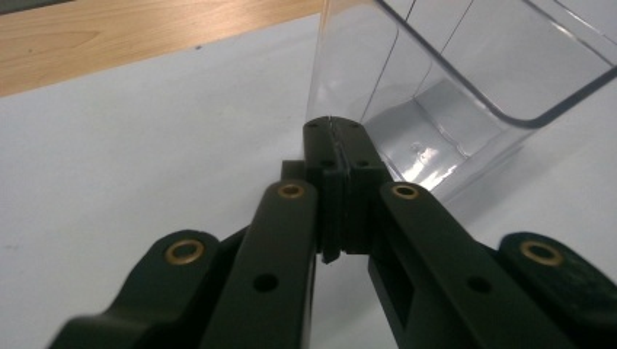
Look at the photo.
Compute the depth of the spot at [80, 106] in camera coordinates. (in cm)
Roughly 16 cm

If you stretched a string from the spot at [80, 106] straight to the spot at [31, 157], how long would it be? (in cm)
Roughly 3 cm

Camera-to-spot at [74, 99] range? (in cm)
Roughly 17 cm

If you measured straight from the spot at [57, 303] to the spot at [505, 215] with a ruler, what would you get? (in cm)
Roughly 21 cm

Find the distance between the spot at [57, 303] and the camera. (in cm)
Roughly 12 cm

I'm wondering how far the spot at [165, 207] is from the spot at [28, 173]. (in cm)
Roughly 7 cm

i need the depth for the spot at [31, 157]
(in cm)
Roughly 15 cm

